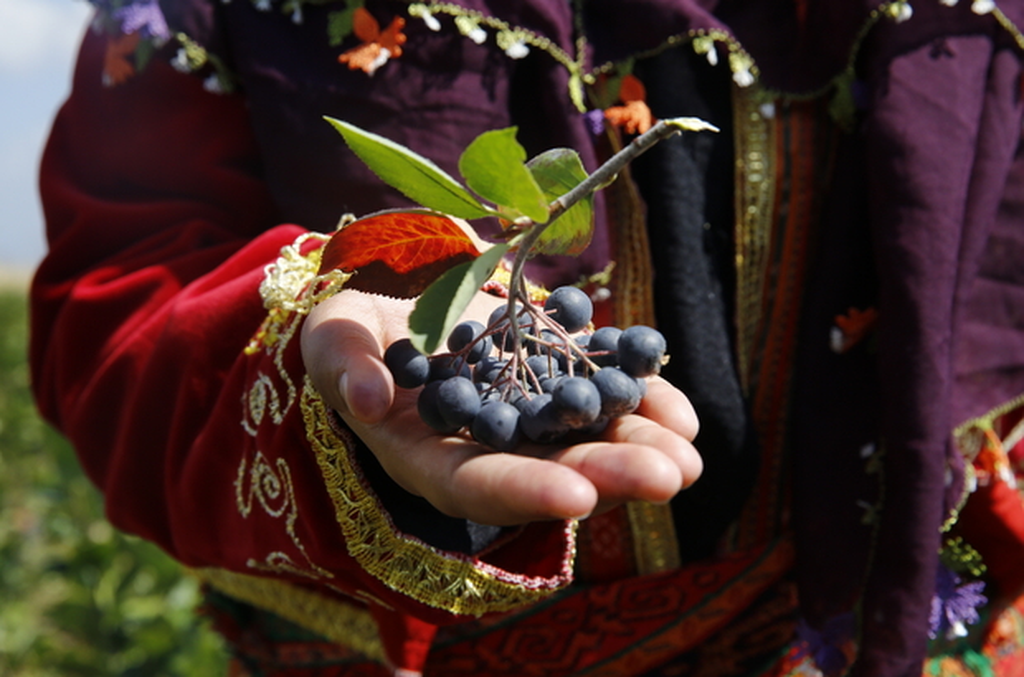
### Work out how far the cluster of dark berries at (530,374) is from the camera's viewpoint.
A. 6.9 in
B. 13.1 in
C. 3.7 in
B

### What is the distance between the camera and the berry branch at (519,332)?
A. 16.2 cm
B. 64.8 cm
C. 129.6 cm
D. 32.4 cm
D

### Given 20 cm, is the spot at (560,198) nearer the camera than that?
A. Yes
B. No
B

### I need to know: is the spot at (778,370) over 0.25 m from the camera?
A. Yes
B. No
A

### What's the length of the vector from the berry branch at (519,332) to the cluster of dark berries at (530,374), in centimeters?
1.4 cm

